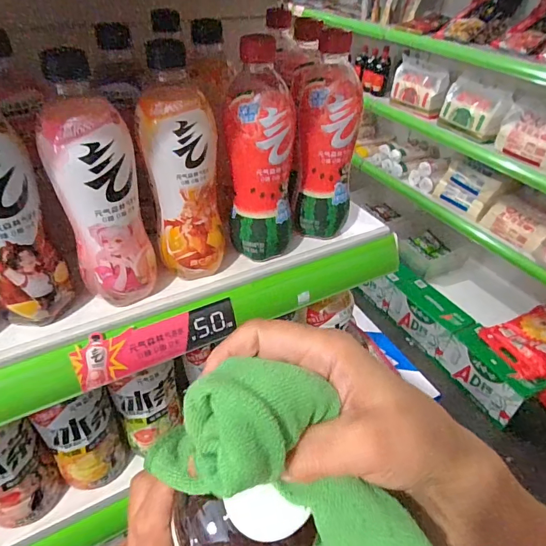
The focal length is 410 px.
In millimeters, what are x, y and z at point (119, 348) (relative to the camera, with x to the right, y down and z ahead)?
(-137, 67, 370)

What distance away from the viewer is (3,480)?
456 mm

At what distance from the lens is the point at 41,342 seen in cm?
35.8

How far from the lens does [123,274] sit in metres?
0.36

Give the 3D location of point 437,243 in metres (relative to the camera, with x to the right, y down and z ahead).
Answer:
(0.911, -0.165, 2.288)

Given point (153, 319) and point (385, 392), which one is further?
point (153, 319)

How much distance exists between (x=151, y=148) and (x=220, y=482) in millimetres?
279

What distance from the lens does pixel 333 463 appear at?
160 mm

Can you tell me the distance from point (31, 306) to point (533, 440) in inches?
70.22

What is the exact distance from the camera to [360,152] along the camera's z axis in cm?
234.7

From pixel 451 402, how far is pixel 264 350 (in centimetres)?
188.8

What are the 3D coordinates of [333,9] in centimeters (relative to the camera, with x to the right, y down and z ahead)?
(36.5, -159.5, 250.2)

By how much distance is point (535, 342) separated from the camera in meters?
1.67

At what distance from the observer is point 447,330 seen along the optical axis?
1.79m

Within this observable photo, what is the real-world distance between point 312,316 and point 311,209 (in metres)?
0.18

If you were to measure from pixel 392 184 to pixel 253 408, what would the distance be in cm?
218.4

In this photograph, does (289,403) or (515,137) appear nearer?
(289,403)

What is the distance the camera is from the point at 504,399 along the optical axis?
1587mm

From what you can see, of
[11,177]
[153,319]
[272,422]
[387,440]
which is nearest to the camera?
[272,422]

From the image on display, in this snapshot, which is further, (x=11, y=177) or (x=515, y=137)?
(x=515, y=137)

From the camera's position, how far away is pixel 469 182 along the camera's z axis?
5.990ft

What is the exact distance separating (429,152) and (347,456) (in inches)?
89.50

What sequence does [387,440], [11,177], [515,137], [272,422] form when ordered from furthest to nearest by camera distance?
[515,137] → [11,177] → [387,440] → [272,422]
